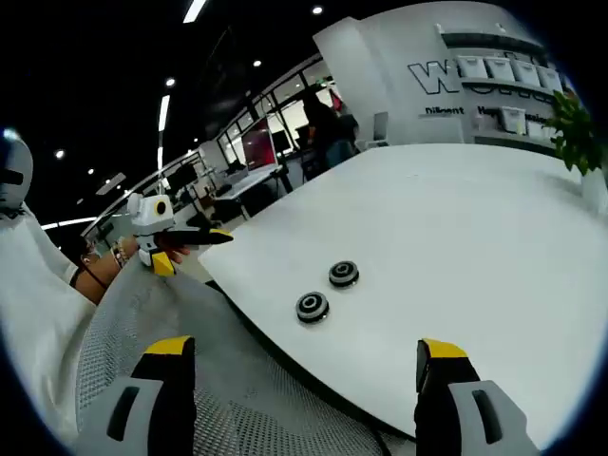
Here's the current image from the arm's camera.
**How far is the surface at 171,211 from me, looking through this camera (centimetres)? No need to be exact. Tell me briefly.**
From where the picture was taken, the surface at 171,211 is about 30 centimetres away.

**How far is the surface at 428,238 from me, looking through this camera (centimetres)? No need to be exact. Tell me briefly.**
From where the picture was taken, the surface at 428,238 is about 27 centimetres away.

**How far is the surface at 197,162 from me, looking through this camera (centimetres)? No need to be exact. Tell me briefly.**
From where the picture was taken, the surface at 197,162 is about 372 centimetres away.

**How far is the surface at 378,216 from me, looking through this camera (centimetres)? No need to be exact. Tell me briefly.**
From where the picture was taken, the surface at 378,216 is about 38 centimetres away.

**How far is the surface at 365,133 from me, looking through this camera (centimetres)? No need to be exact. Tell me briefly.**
From where the picture was taken, the surface at 365,133 is about 207 centimetres away.

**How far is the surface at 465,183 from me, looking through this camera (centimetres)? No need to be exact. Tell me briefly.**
From where the picture was taken, the surface at 465,183 is about 34 centimetres away.

